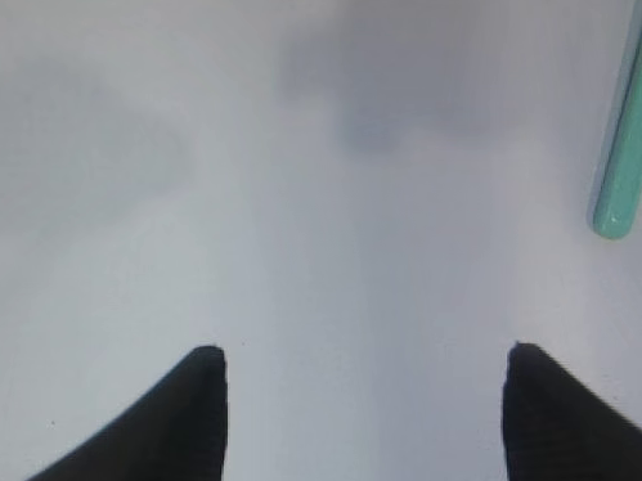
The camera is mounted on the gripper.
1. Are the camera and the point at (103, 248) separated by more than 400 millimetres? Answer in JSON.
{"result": false}
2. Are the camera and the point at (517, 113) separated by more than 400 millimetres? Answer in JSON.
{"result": false}
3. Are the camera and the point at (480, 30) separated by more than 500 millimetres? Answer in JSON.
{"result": false}
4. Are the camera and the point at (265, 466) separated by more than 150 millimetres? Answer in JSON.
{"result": true}
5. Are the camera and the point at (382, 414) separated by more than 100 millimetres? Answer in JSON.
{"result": true}
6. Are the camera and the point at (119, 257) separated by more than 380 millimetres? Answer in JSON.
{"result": false}
